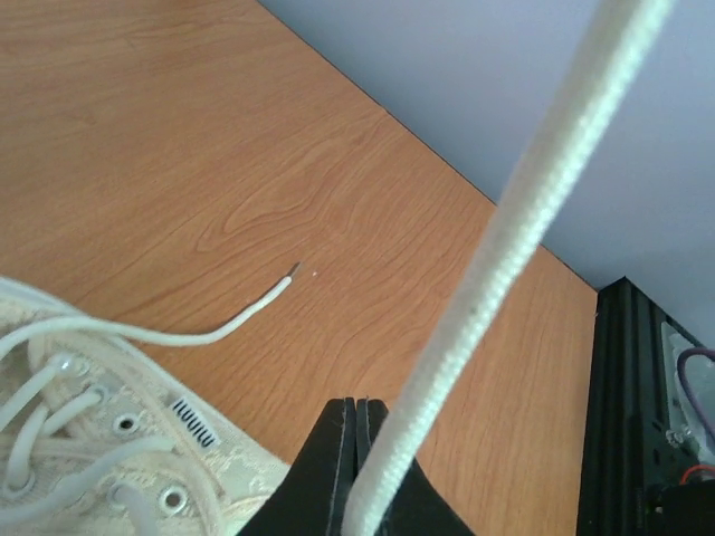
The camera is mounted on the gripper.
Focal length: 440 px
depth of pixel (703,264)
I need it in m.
I'd estimate 0.512 m.

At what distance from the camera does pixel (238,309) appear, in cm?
Somewhere near 26.8 cm.

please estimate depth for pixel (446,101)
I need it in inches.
About 21.8 in from the camera.

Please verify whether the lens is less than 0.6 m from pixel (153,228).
Yes.

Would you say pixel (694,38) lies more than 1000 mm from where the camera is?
No.

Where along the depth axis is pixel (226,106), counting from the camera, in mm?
Roughly 374 mm.

